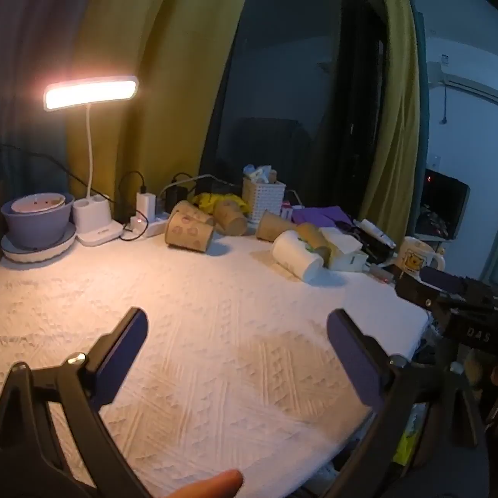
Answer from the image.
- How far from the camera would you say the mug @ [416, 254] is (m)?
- 0.446 m.
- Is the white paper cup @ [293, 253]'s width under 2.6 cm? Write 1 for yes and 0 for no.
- 0
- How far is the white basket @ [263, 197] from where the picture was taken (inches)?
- 25.1 in.
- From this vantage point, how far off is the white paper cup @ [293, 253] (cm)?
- 41.0 cm.
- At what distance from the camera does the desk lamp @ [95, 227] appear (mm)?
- 441 mm.
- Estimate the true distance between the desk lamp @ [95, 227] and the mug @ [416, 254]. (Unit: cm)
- 74.6 cm.
